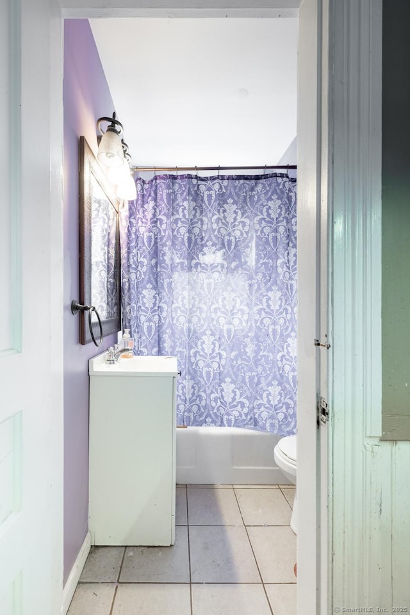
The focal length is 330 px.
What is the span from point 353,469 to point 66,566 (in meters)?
1.25

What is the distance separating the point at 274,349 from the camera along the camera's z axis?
7.57 feet

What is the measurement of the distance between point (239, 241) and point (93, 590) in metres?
2.02

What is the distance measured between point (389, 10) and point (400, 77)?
14 cm

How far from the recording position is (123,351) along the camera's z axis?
2.06 m

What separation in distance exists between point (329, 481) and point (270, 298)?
1703 millimetres

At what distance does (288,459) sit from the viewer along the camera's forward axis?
171 cm

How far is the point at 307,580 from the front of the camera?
759 mm

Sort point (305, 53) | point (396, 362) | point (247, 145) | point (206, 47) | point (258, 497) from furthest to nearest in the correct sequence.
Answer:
point (247, 145) → point (258, 497) → point (206, 47) → point (305, 53) → point (396, 362)

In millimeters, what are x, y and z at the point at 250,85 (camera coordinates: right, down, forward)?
(256, -1257, 1870)

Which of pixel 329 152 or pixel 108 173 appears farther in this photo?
pixel 108 173

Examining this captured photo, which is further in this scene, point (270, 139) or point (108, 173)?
point (270, 139)

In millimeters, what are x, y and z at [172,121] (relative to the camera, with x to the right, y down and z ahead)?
(-213, -1223, 2170)

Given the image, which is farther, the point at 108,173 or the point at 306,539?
the point at 108,173

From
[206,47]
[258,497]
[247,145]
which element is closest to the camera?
[206,47]

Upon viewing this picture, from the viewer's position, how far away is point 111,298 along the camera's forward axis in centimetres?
205

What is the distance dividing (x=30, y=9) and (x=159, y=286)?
5.70ft

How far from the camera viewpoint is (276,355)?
2.31 m

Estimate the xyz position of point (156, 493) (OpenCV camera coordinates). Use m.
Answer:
(-0.24, 0.93, 1.65)

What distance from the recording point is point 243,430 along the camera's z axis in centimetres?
231

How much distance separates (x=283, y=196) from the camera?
2305 millimetres

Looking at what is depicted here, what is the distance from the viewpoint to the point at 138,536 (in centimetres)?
163

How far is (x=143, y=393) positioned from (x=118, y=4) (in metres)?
1.46
